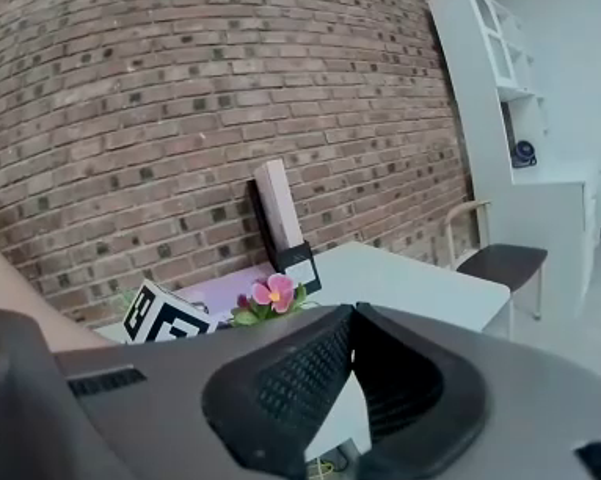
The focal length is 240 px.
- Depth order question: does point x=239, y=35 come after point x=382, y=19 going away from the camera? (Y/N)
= N
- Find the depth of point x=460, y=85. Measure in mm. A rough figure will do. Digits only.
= 903
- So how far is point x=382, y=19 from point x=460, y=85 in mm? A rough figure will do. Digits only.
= 566
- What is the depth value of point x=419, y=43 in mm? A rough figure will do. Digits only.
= 902
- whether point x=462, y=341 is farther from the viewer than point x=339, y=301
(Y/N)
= N
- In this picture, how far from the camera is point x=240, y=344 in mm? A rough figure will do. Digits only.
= 85
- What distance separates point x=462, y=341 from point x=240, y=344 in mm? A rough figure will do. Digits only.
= 77
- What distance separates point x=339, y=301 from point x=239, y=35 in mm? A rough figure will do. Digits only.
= 920
